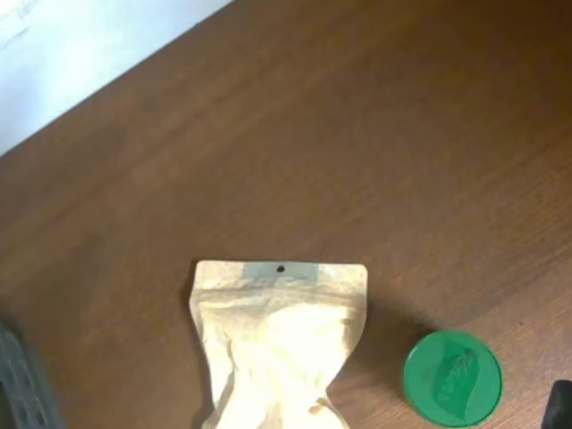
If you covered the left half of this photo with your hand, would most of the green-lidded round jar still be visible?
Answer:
yes
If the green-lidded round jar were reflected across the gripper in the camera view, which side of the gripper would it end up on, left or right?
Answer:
left
